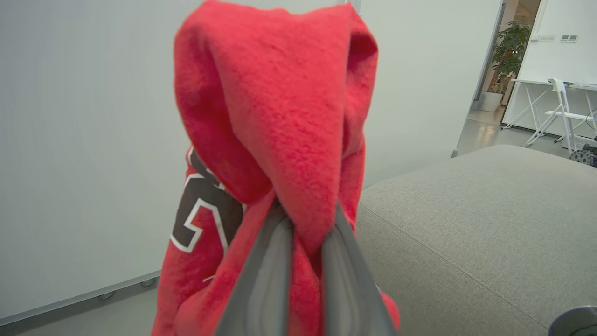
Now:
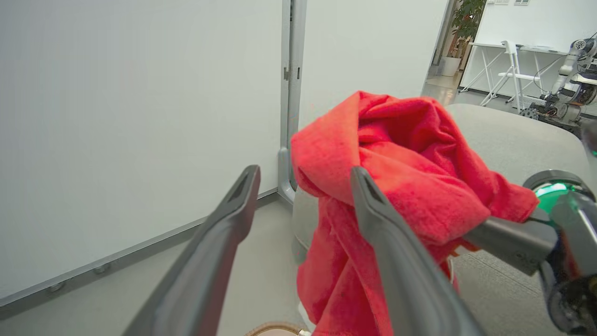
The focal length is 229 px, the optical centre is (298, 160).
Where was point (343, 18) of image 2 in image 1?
[385, 62]
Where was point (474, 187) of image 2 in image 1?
moved
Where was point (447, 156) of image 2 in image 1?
moved
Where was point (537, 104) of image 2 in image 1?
[591, 145]
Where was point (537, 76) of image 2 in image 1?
[590, 116]
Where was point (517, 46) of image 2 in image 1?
[566, 84]
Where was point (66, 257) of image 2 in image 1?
[120, 267]
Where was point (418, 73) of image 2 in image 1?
[459, 111]
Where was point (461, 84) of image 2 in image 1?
[503, 120]
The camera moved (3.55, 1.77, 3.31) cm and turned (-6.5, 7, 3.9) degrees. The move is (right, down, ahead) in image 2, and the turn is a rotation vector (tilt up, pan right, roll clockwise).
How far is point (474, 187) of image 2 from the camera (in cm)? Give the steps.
In image 1: it moved, so can't triangulate
Depth ≈ 14.2 cm
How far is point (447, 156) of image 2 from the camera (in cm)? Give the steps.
In image 1: it moved, so can't triangulate
Depth ≈ 14.8 cm
